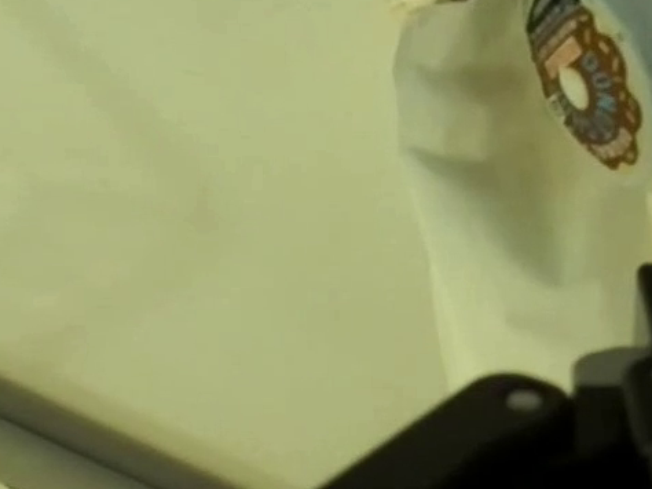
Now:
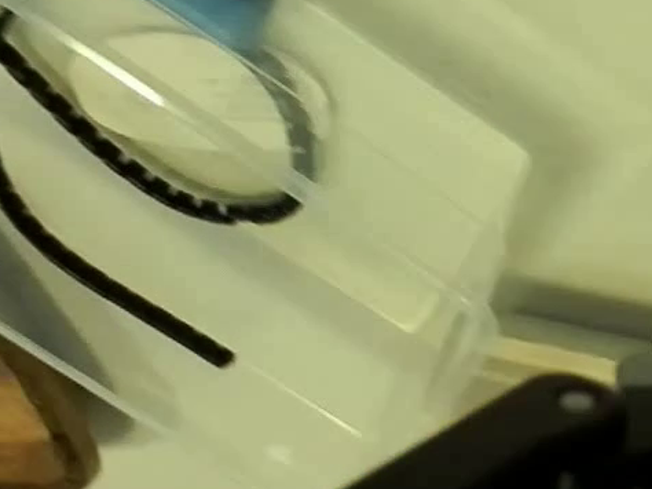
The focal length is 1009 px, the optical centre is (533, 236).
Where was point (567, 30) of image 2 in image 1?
out of view
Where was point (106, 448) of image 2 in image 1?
out of view
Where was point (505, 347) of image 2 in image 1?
out of view
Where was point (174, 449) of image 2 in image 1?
out of view
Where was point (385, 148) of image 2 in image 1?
out of view
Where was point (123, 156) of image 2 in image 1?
out of view
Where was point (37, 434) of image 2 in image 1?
out of view
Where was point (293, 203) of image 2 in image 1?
out of view
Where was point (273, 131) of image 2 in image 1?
out of view
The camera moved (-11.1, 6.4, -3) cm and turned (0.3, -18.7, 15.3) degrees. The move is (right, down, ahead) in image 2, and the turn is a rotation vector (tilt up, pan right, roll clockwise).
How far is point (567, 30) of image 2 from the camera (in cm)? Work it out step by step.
Match in image 1: out of view, so can't triangulate
Depth by eye ≈ 41.2 cm
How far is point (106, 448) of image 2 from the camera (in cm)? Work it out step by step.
Match in image 1: out of view, so can't triangulate
Depth by eye ≈ 78.8 cm
